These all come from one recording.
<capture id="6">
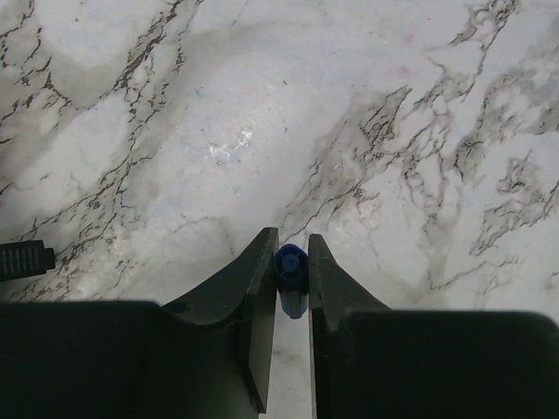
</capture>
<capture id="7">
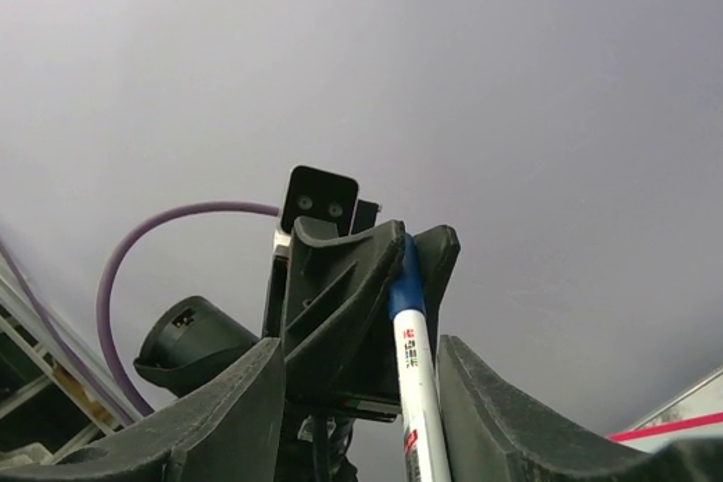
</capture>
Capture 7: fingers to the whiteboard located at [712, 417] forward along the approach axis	0.071 metres
